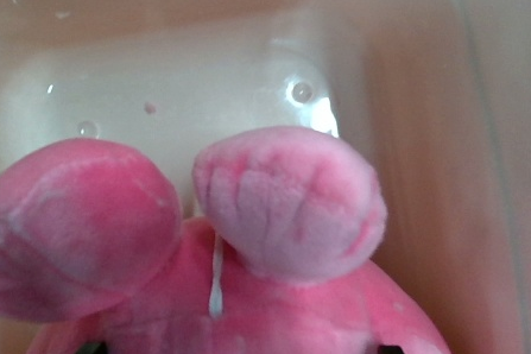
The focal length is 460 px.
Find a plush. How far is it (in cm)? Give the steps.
Position in the image: (244, 315)
Opposite edges: (7, 317), (406, 294)
Size in pixels = √((406 - 7)² + (317 - 294)²) = 400 px
Real size ≈ 13.2 cm
Depth = focal length · real size / size in pixels = 460 · 13.2 / 400 = 15.2 cm
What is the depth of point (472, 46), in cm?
15.2
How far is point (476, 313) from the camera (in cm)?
18.6
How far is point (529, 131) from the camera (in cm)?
13.3
